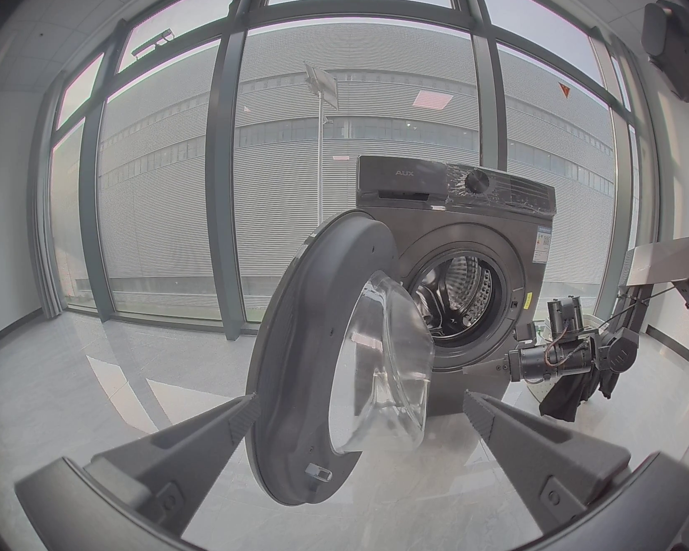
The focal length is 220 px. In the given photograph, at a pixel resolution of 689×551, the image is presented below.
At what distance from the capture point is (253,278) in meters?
1.265

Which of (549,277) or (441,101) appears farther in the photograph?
(549,277)

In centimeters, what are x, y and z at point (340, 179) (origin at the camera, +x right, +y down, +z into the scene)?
(-2.6, -50.9, 109.5)

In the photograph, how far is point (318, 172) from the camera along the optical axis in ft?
3.512

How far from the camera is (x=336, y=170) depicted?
108.2cm

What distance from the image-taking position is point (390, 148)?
103.8 centimetres

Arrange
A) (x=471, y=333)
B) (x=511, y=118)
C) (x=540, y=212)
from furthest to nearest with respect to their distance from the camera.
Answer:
(x=511, y=118) > (x=471, y=333) > (x=540, y=212)

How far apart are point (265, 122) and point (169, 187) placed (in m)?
0.743

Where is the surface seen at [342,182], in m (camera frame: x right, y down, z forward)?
(-0.015, -0.494, 1.098)

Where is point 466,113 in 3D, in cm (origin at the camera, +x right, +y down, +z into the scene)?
(67.7, -93.3, 95.2)

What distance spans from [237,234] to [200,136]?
662 mm

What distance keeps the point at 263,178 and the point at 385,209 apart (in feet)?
2.986

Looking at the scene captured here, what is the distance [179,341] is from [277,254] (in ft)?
2.847

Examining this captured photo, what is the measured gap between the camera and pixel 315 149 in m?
1.060

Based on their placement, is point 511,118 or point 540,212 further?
point 511,118

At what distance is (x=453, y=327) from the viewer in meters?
0.775

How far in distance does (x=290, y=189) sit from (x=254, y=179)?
0.218 meters

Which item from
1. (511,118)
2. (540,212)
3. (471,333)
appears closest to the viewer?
(540,212)

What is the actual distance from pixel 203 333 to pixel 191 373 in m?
0.435

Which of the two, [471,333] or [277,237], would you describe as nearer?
[471,333]

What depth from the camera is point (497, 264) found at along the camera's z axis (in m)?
0.515

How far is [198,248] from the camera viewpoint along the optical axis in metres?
1.222

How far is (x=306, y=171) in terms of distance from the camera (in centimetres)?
109.3
